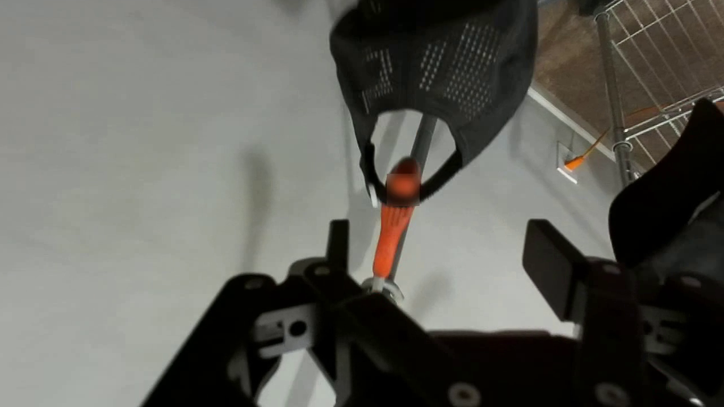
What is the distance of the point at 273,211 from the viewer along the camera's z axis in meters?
0.671

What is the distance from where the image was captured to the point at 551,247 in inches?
5.54

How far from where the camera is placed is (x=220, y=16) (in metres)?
0.791

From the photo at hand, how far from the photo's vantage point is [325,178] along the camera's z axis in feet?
2.466

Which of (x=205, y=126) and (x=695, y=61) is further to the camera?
(x=695, y=61)

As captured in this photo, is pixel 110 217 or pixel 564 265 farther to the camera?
pixel 110 217

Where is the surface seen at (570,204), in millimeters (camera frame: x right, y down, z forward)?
(569, 3, 1134)

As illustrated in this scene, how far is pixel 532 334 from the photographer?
0.097 meters

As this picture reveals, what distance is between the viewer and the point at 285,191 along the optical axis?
699mm

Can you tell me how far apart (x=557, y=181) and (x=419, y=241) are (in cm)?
57.5

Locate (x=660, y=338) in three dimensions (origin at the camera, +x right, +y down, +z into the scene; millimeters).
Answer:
(83, 38, 115)

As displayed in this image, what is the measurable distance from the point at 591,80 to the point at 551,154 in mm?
269

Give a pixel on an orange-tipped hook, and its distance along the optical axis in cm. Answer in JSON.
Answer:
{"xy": [389, 243], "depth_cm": 30.0}

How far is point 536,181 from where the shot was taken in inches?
43.20

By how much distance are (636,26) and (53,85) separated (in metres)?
1.227

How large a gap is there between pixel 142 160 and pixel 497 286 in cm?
69.1

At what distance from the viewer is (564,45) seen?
1191 mm

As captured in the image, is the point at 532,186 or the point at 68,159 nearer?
the point at 68,159
